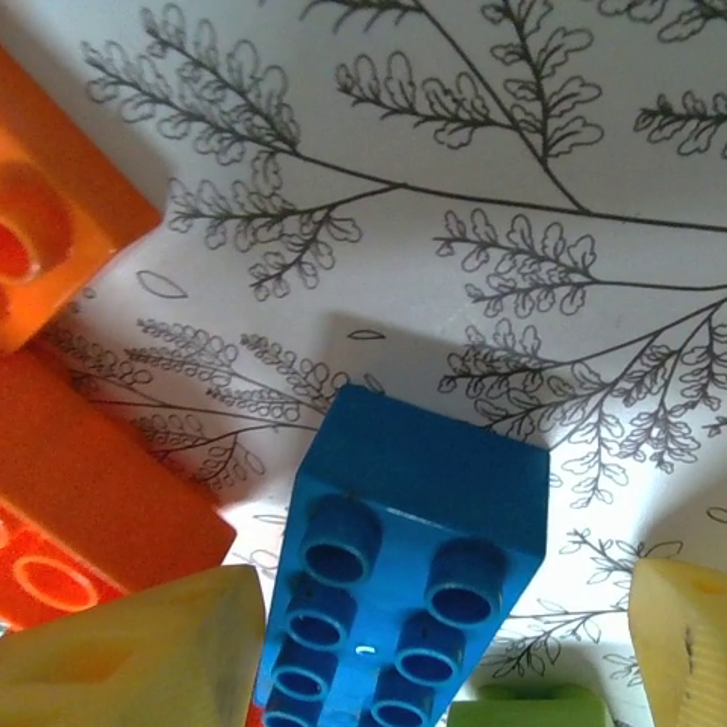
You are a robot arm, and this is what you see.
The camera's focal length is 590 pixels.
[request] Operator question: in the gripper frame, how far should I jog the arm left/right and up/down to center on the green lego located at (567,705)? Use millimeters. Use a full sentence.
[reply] To center the green lego located at (567,705) on the tool axis, the gripper moves 24 mm to the right and 36 mm down.
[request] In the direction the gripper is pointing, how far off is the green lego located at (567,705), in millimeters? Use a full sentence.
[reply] In the gripper's forward direction, the gap from the tips to the green lego located at (567,705) measures 5 mm.
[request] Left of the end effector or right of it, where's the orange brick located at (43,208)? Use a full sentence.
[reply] Aligning the TCP with the orange brick located at (43,208) requires a shift to the left.
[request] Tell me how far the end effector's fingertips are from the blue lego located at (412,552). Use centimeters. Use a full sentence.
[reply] The blue lego located at (412,552) lies roughly 2.5 cm from the fingertips.
